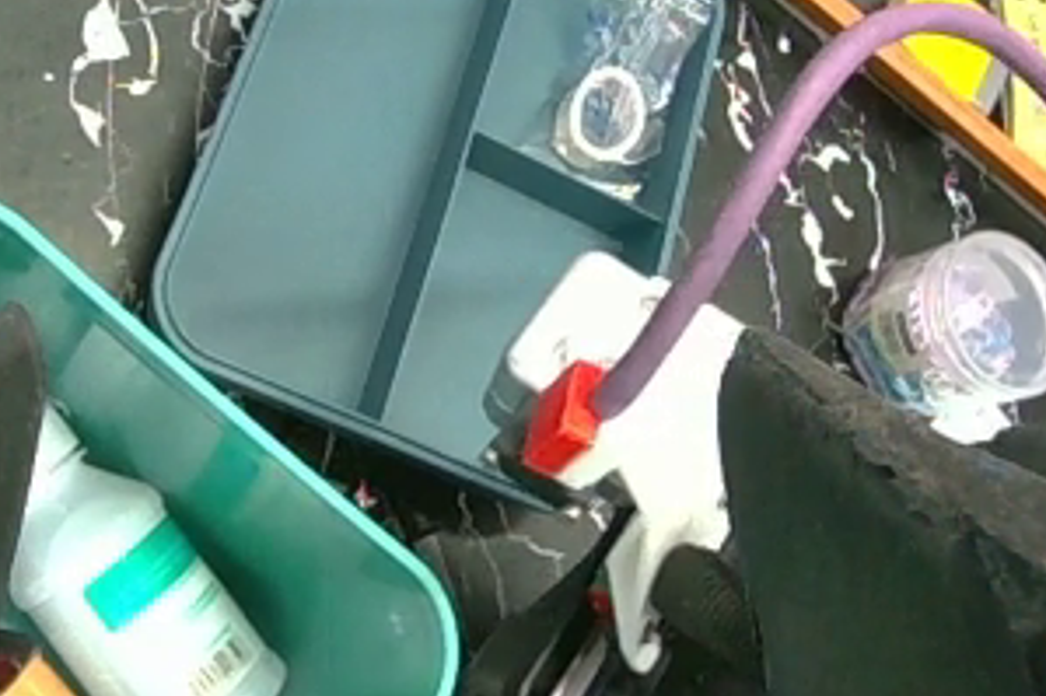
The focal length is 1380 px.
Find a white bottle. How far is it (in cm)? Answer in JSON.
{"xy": [113, 582], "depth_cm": 34.2}
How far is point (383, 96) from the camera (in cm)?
46.1
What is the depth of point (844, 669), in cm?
10.8
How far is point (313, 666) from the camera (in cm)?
34.5
